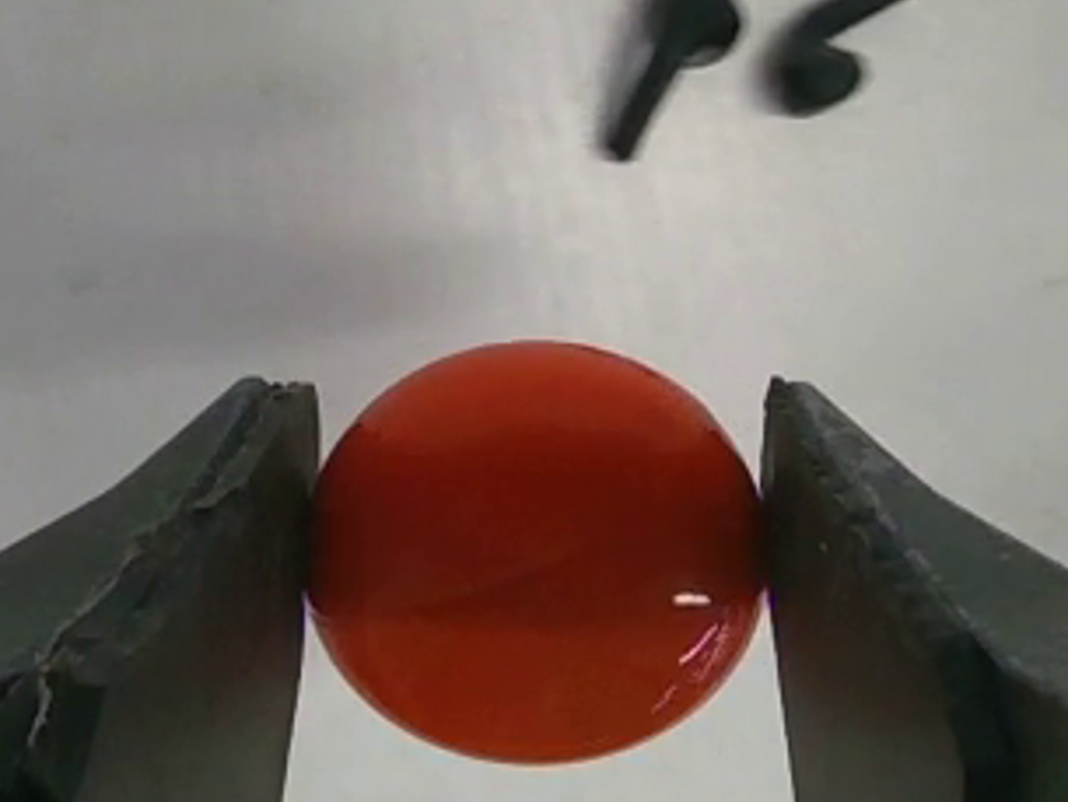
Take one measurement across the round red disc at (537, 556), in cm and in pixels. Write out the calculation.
True span ≈ 4.4 cm
Edge pixels: (537, 344), (537, 765)
Span in the image = 765 - 344 = 421 px
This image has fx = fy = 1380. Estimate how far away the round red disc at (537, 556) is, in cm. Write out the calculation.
Distance = focal length · true span / span in the image = 1380 · 4.4 / 421 = 14.4 cm
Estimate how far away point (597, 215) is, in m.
0.229
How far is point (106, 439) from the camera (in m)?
0.216
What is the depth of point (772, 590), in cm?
14.4
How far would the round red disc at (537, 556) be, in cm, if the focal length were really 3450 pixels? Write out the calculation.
Distance = focal length · true span / span in the image = 3450 · 4.4 / 421 = 36.1 cm
